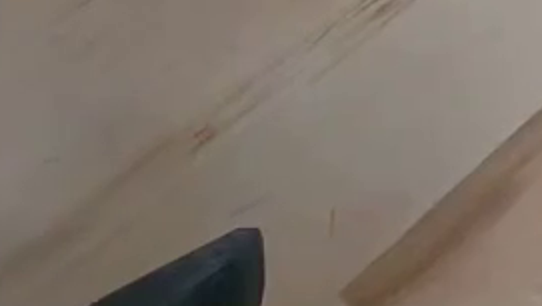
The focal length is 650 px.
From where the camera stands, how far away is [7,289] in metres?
0.122

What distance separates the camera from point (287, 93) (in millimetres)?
131

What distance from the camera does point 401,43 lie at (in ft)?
0.445

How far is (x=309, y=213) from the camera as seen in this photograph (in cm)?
13.1

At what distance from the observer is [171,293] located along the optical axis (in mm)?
85

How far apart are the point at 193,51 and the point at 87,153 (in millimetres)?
26

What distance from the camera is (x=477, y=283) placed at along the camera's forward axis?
136mm

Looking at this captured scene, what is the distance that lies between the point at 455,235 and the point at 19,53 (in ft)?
0.294

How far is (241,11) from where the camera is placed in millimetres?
130

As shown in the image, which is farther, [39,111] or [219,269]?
[39,111]

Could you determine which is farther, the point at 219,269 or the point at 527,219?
the point at 527,219

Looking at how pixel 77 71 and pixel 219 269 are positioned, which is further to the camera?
pixel 77 71

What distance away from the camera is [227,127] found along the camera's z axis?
0.129 meters

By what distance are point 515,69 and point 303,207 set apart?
58 mm

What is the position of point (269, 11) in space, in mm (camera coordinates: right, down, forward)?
(0, -28, 132)

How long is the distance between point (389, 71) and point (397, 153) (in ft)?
0.057

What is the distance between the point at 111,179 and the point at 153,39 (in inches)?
1.05

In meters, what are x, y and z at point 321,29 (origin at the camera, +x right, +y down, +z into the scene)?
(0.010, -0.025, 0.133)

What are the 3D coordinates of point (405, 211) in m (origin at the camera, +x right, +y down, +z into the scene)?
(0.028, 0.012, 0.134)

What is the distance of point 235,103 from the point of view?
12.9cm

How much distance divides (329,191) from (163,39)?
43 mm
